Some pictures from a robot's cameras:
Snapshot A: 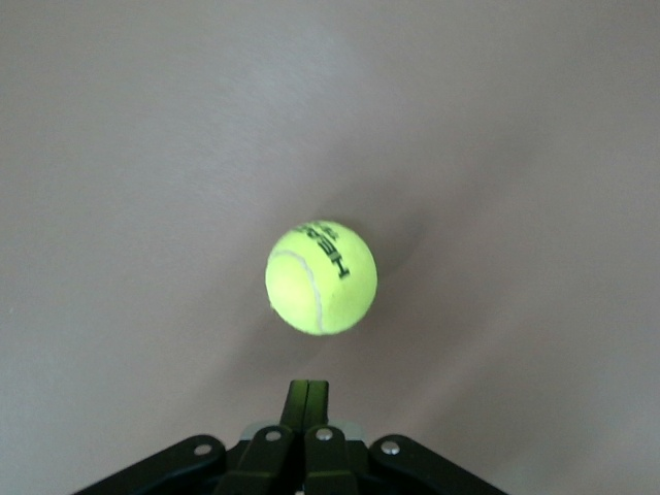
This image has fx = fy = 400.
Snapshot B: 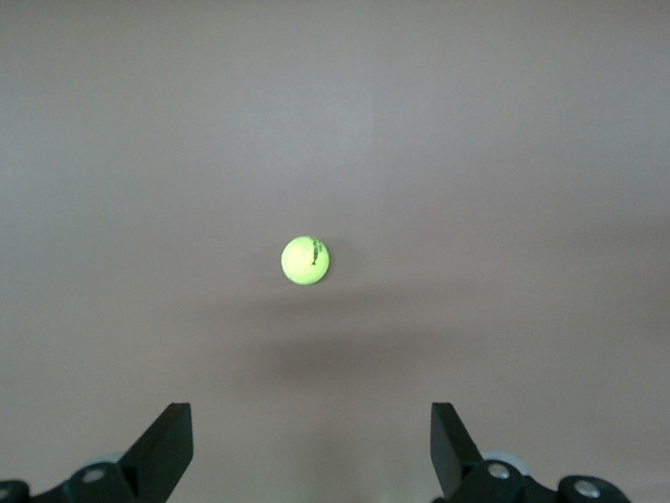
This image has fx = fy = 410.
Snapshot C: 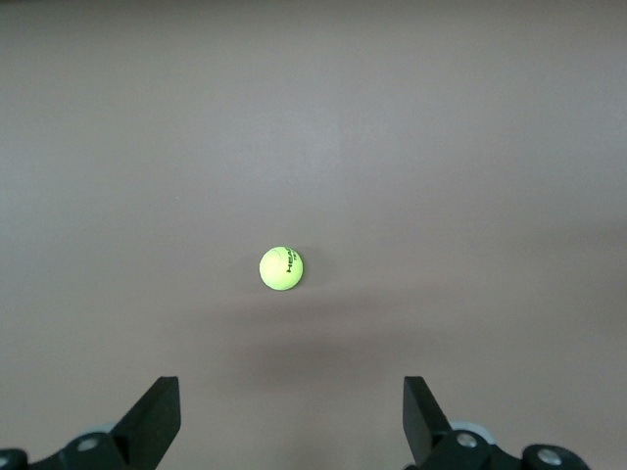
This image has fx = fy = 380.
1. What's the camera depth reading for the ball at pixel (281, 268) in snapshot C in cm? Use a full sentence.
The ball at pixel (281, 268) in snapshot C appears at a camera distance of 55.9 centimeters.
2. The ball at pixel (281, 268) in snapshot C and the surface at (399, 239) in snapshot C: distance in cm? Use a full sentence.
In the real scene, the ball at pixel (281, 268) in snapshot C and the surface at (399, 239) in snapshot C are separated by 19.5 centimeters, point to point.
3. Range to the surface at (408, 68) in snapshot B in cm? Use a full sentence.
The distance between the camera and the surface at (408, 68) in snapshot B comes out to 55.8 centimeters.
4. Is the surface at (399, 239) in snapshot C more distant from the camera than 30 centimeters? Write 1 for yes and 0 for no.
1
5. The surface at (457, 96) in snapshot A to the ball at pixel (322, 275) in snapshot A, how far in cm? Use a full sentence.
In the real scene, the surface at (457, 96) in snapshot A and the ball at pixel (322, 275) in snapshot A are separated by 14.6 centimeters, point to point.
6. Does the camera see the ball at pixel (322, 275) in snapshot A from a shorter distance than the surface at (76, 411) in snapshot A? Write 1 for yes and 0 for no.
1
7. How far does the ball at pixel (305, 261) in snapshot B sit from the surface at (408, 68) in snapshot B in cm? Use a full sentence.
From the surface at (408, 68) in snapshot B to the ball at pixel (305, 261) in snapshot B it is 30.2 centimeters.
